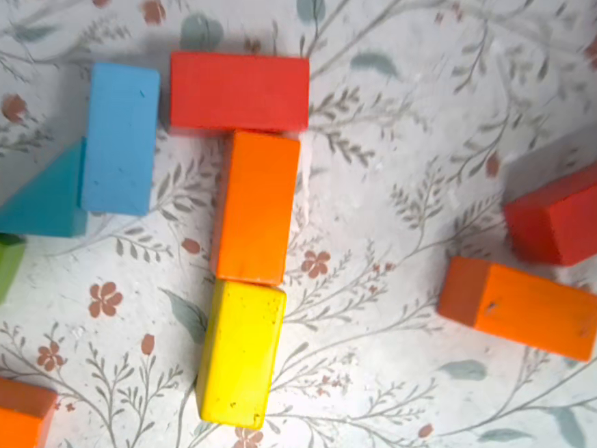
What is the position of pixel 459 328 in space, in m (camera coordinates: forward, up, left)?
(0.255, -0.050, -0.078)

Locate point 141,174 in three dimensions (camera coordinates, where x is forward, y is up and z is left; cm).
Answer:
(18.0, 1.9, 6.5)

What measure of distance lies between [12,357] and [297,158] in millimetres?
156

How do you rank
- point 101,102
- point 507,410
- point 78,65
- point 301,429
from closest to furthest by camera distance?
point 101,102 < point 78,65 < point 301,429 < point 507,410

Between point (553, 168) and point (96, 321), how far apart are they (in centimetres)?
24.0

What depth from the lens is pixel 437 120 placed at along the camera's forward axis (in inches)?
9.79

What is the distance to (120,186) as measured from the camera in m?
0.18

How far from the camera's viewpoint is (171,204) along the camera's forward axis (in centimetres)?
21.1

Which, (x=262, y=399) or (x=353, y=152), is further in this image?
(x=353, y=152)

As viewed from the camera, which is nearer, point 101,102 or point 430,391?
point 101,102

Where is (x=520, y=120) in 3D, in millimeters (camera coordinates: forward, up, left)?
(262, 48, -107)

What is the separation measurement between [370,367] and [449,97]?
0.13 metres

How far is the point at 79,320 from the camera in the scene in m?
0.20

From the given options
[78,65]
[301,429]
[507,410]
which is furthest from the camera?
[507,410]

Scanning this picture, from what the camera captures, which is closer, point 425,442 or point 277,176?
point 277,176

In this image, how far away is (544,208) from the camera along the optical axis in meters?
0.24

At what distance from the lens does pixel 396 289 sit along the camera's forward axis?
0.804ft

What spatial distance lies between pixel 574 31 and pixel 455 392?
0.18 metres

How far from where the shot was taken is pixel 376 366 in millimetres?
243

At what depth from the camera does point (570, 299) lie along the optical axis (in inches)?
9.34

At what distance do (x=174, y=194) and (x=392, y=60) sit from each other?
12.3 centimetres

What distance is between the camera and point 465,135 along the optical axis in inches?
9.97

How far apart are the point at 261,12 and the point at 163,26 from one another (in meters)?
0.05
